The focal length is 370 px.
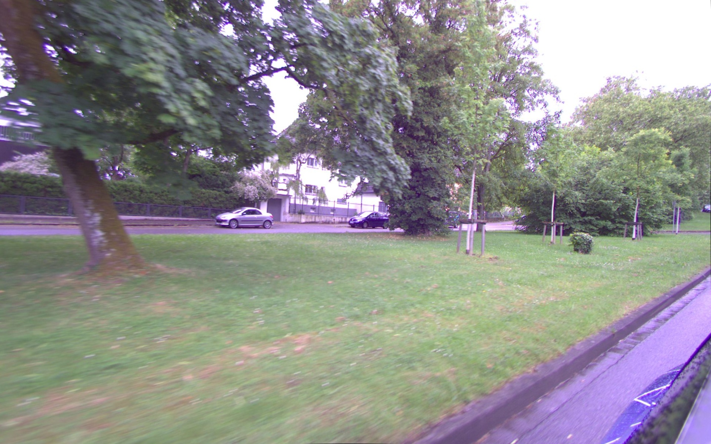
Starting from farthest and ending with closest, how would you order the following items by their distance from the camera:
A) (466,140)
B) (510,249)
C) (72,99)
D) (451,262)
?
(510,249)
(466,140)
(451,262)
(72,99)

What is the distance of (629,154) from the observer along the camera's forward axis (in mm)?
20456

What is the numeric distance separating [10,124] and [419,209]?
15.5 m

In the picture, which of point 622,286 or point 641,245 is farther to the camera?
point 641,245

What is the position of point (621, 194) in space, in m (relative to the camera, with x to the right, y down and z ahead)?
(18.92, -1.56, 25.72)

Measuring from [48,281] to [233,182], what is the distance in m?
24.2

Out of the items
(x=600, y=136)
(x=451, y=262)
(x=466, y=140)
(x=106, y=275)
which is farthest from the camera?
(x=600, y=136)

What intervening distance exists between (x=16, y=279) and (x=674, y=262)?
51.5 feet

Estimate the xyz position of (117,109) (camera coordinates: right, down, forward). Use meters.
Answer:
(-3.64, -1.62, 5.74)

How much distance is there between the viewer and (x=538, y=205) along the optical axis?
29174 mm

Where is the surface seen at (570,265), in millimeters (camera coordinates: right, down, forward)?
(5863, 1231, 9818)

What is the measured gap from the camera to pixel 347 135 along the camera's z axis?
7.15 metres

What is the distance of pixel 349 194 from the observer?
17.8m

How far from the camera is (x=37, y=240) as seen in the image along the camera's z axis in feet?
33.4

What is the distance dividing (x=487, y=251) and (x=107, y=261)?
1063cm

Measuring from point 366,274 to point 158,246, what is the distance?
614cm

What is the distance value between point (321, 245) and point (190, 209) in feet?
57.4

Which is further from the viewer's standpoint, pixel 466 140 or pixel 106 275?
pixel 466 140

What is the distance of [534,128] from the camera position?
91.6ft

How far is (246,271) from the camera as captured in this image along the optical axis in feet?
24.1

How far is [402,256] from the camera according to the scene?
10297 mm

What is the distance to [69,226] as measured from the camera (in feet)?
61.3

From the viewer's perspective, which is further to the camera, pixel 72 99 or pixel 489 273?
pixel 489 273
